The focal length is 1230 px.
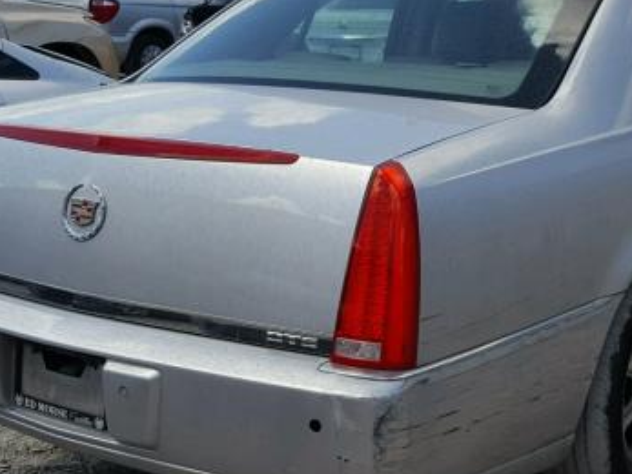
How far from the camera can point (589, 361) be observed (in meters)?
2.96

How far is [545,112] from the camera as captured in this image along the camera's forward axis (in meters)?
2.99

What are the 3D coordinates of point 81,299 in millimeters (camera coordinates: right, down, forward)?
(-537, 144, 2854)

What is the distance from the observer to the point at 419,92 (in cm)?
318

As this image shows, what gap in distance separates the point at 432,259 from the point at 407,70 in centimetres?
94

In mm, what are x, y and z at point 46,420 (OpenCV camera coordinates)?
(-630, 430, 2918)

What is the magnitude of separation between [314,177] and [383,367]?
1.41 ft

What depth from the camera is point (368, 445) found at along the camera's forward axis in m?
2.47

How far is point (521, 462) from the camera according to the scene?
2844mm

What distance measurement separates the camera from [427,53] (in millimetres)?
3398

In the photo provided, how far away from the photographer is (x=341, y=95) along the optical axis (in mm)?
3176

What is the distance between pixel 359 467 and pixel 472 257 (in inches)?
20.0

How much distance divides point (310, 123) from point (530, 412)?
0.85m

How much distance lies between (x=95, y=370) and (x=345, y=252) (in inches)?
26.6

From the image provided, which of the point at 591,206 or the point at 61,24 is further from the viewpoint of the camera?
the point at 61,24

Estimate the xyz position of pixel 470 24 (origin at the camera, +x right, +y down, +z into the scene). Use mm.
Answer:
(434, -595, 3424)

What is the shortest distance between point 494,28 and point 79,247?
1303 millimetres

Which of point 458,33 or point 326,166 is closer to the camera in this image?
point 326,166

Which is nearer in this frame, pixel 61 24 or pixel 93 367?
pixel 93 367

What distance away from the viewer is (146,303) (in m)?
2.74

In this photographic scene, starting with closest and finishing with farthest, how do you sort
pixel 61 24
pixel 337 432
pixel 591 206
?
pixel 337 432 → pixel 591 206 → pixel 61 24

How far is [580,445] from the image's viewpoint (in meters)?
3.09

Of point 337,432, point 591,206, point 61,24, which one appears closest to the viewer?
point 337,432
